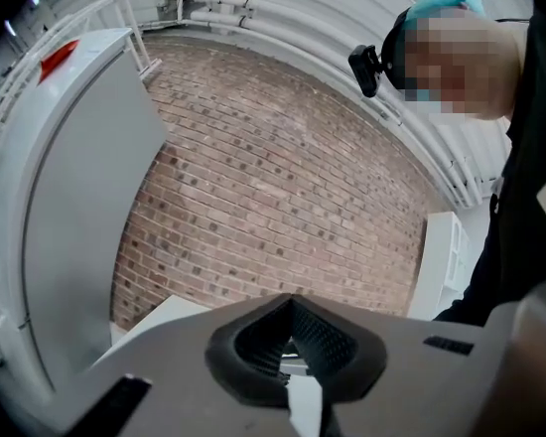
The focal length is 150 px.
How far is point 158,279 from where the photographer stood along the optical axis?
0.643 meters

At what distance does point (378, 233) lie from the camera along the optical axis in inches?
36.62

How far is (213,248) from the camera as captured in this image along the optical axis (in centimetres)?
71.3

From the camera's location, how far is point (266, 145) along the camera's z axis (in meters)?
0.813

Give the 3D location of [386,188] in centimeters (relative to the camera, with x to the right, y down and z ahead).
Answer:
(90.1, -25.4, 99.2)

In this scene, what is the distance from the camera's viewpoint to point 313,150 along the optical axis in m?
0.873

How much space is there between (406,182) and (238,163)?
4.761ft

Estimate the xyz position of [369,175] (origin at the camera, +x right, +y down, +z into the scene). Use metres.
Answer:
(0.712, -0.331, 0.960)

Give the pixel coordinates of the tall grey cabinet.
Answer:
(83, 202)

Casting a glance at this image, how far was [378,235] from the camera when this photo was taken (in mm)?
928

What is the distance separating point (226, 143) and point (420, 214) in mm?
1779

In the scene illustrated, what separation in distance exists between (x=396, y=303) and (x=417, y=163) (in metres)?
1.487

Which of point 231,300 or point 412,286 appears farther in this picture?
point 412,286

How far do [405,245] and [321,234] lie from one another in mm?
887

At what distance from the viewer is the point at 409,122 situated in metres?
0.943

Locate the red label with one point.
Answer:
(58, 61)

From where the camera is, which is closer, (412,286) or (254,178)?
(254,178)

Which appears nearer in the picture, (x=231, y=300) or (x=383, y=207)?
(x=231, y=300)

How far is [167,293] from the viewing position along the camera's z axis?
2.114ft
